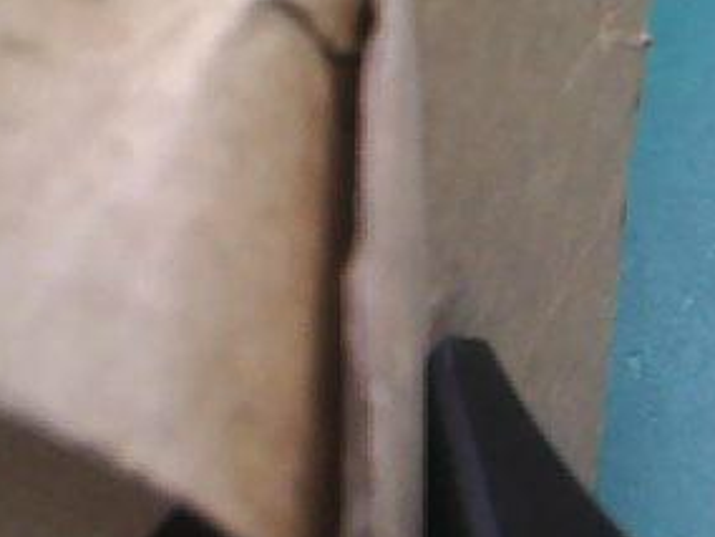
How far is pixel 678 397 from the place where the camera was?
0.24 metres

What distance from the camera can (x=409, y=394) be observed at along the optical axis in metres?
0.10

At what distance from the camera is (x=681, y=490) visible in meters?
0.24

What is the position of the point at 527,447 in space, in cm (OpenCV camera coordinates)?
(1.3, 1.4, 9.8)

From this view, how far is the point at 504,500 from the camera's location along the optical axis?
0.299ft

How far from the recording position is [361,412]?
0.312ft

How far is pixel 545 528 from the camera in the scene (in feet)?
0.29

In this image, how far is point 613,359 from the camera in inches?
9.78

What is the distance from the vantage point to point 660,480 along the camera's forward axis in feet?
0.78

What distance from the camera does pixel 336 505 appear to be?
9.2 cm
